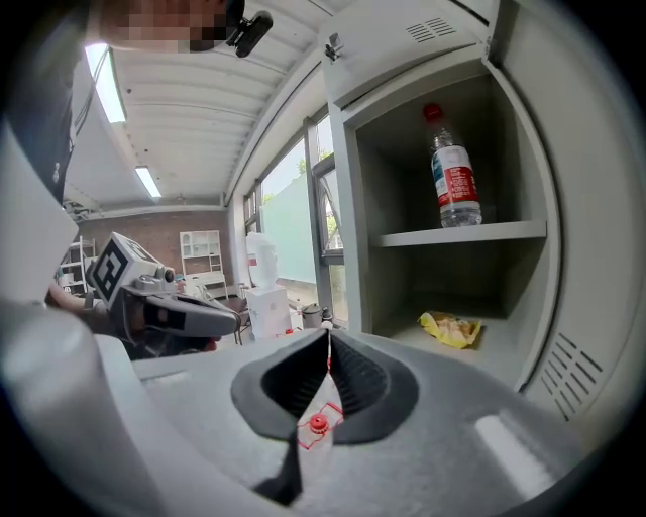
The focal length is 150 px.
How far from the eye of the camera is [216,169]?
246.9 centimetres

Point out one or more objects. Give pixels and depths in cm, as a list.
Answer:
- bottle [455, 177]: 16.8 cm
- top shelf [459, 236]: 17.0 cm
- crumpled yellow bag [450, 328]: 22.2 cm
- open locker [348, 192]: 23.9 cm

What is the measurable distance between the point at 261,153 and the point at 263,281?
1.99 metres

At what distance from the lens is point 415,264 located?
20.70 inches

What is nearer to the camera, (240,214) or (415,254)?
(415,254)

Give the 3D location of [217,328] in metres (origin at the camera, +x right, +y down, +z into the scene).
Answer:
(-0.117, 0.082, 0.137)

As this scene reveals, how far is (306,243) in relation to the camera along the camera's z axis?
177.4 centimetres

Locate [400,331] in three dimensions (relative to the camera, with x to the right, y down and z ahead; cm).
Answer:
(16.9, 17.3, 29.9)

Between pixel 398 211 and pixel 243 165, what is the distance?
2966mm

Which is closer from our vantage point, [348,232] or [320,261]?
[348,232]

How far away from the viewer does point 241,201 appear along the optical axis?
339.5cm

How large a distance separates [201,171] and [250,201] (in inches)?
49.56

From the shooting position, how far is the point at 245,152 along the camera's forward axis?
201.9 cm

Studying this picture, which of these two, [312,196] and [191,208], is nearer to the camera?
[312,196]

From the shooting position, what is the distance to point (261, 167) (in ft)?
7.85

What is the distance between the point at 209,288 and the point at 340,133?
4.63 meters

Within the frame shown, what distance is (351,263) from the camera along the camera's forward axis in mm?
248

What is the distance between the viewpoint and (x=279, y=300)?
4.229 feet
